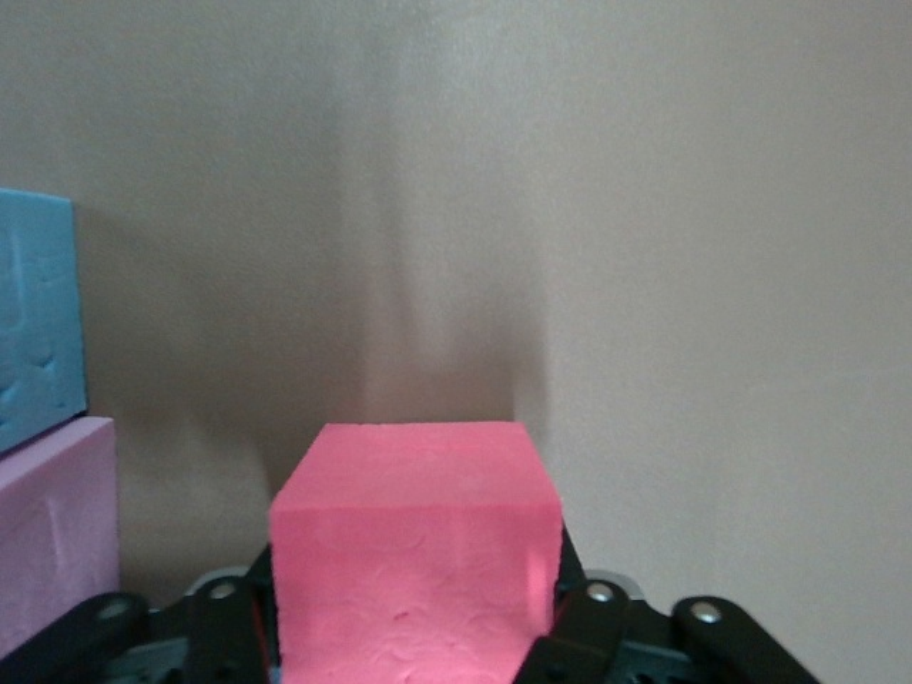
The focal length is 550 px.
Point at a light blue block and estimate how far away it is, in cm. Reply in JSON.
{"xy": [43, 371], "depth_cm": 13.6}
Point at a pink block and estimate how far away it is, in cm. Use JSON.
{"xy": [416, 533], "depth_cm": 10.7}
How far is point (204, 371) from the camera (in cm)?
16.0
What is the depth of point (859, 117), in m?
0.176
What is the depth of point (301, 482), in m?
0.117
